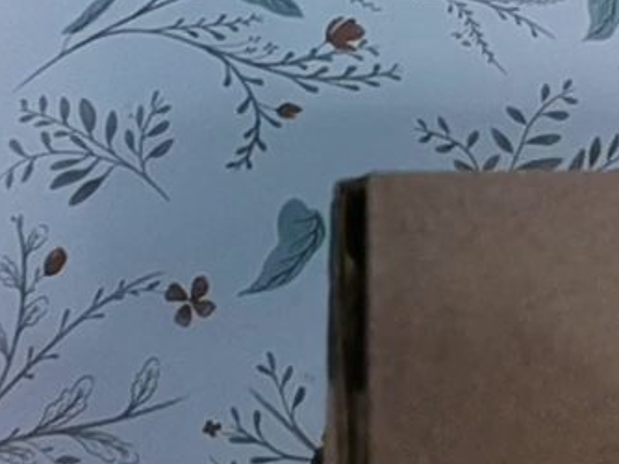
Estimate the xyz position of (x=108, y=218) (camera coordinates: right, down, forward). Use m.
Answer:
(-0.053, -0.003, 0.162)

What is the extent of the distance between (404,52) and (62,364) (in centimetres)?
12.7

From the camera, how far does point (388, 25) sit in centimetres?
18.0

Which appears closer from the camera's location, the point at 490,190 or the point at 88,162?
the point at 490,190

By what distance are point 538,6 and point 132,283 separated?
0.481 feet

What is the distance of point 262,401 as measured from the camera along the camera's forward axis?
0.15m

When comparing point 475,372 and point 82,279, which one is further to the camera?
point 82,279

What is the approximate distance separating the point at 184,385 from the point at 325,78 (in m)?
0.09

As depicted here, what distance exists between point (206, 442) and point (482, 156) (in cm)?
10.2

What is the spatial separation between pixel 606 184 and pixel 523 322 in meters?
0.02

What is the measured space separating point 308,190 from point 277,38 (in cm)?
4.9

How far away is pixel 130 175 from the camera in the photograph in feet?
0.54

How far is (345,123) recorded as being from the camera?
0.17 m

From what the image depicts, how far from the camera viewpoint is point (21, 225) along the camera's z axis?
0.16m

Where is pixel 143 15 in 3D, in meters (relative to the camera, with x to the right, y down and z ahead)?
(-0.052, -0.065, 0.183)

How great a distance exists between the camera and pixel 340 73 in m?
0.17

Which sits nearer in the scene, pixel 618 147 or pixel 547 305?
pixel 547 305

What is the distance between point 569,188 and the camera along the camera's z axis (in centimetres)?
5.9

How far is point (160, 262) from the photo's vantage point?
6.23 inches

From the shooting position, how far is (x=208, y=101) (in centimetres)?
17.3

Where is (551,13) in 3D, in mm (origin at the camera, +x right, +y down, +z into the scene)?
(76, -68, 181)
